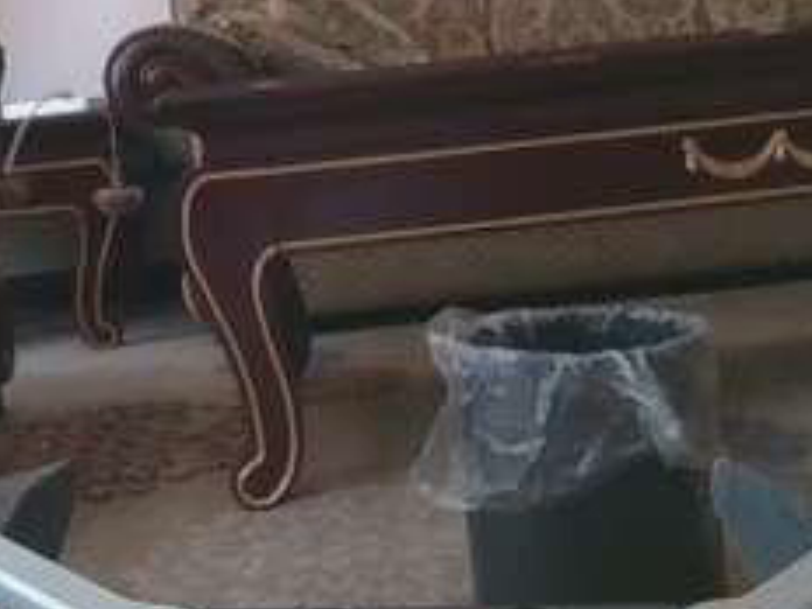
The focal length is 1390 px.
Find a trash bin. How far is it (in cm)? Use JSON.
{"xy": [575, 435], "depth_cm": 108.6}
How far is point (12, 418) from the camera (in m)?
2.324
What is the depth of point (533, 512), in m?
1.107
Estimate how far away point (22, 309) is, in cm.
349.6
